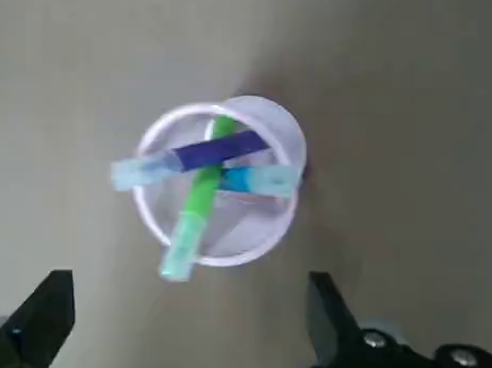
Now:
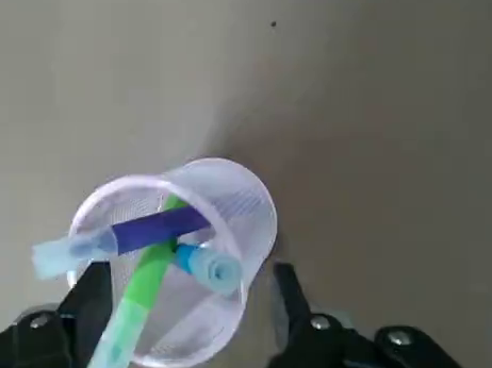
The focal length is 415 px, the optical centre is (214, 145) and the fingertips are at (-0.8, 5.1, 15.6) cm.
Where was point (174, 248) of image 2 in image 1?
[221, 170]
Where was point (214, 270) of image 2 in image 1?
[273, 179]
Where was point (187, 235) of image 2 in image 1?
[233, 160]
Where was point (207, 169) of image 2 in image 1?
[250, 102]
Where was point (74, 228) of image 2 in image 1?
[142, 149]
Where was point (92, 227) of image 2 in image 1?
[155, 149]
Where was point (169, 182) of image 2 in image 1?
[229, 108]
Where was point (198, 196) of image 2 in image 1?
[255, 120]
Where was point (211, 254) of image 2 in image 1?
[269, 168]
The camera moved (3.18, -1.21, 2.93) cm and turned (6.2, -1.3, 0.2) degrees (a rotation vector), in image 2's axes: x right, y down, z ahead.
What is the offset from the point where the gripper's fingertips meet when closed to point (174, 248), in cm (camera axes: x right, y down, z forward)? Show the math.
Same point in image 1: (221, 170)
Lens distortion: small
Corrected for the turn = (221, 170) rotated by (-6.2, 1.3, -0.2) degrees = (231, 216)
Parallax in x = 231 − 174 = 57 px
Pixels from centre = 231 − 214 = 17 px
Depth = (focal length × move right − pixels from centre × move ahead) ÷ parallax = (415 × 3.18 − 17 × 2.93) ÷ 57 = (1319.7 − 49.81) ÷ 57 = 1269.89 ÷ 57 = 22.3 cm
Right of the camera = (x − centre x) × depth ÷ focal length = (174 − 214) × 22.3 ÷ 415 = -2.1 cm
Down from the camera = (y − centre y) × depth ÷ focal length = (248 − 145) × 22.3 ÷ 415 = 5.5 cm
From the fingertips = (right, down, depth) − fingertips = (-2.1, 5.5, 22.3) − (-0.8, 5.1, 15.6) = (-1.3, 0.4, 6.7) cm
Between the fingers? no
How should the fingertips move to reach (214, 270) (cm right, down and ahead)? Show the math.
Same point in image 1: (273, 179)
Lens distortion: small
Corrected for the turn = (273, 179) rotated by (-6.2, 1.3, -0.2) degrees = (284, 225)
Parallax in x = 284 − 214 = 70 px
Pixels from centre = 284 − 214 = 70 px
Depth = (focal length × move right − pixels from centre × move ahead) ÷ parallax = (415 × 3.18 − 70 × 2.93) ÷ 70 = (1319.7 − 205.1) ÷ 70 = 1114.6 ÷ 70 = 15.9 cm
Right of the camera = (x − centre x) × depth ÷ focal length = (214 − 214) × 15.9 ÷ 415 = 0.0 cm
Down from the camera = (y − centre y) × depth ÷ focal length = (270 − 145) × 15.9 ÷ 415 = 4.8 cm
From the fingertips = (right, down, depth) − fingertips = (0.0, 4.8, 15.9) − (-0.8, 5.1, 15.6) = (0.8, -0.3, 0.3) cm
Between the fingers? yes
